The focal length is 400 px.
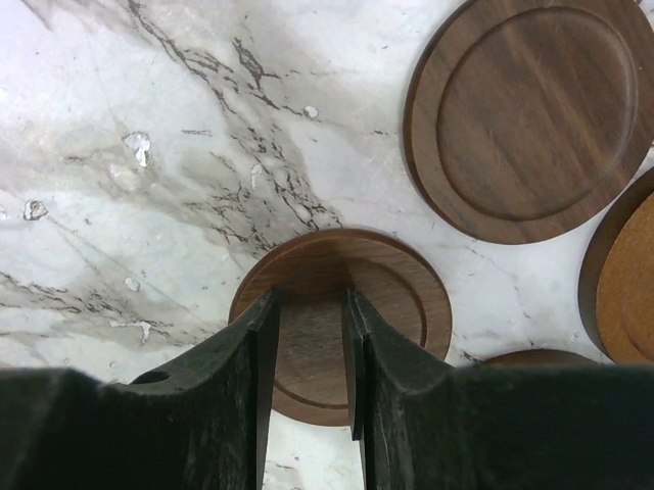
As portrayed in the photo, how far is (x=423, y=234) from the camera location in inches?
6.09

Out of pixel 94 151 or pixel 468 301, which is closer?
pixel 94 151

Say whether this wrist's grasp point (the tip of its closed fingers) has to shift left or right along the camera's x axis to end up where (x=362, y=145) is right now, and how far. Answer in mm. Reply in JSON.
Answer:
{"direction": "right", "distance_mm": 19}

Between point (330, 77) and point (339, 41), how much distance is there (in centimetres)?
1.1

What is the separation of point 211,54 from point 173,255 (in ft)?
0.237

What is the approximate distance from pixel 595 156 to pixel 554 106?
25 mm

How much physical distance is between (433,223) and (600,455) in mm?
127

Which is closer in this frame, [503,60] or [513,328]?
[503,60]

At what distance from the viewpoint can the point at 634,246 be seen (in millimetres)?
150

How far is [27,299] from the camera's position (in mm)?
154

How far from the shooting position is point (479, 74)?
130 mm

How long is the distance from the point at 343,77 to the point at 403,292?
0.268ft

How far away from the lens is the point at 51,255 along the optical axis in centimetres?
14.8

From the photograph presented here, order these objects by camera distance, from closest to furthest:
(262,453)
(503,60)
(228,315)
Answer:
(262,453)
(503,60)
(228,315)

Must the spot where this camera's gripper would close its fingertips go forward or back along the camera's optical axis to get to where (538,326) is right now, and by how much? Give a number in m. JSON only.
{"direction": "forward", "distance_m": 0.024}

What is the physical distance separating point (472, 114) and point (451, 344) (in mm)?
95

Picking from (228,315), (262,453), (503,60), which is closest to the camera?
(262,453)

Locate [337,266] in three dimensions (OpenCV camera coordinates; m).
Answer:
(0.003, 0.008, 0.151)

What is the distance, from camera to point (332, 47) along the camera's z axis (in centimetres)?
13.0

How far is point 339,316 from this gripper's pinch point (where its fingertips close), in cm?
1.8

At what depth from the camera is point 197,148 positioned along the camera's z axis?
0.138 m

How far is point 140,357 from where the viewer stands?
0.545ft

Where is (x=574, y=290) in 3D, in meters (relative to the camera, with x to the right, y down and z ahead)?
(0.104, 0.018, 0.168)

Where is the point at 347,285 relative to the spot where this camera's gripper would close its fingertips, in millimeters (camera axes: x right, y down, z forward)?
(14, -3, 6)

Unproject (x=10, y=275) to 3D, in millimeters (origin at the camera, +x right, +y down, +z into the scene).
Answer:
(-120, 11, 150)

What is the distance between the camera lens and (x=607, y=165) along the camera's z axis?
14.3 centimetres

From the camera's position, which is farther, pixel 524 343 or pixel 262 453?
pixel 524 343
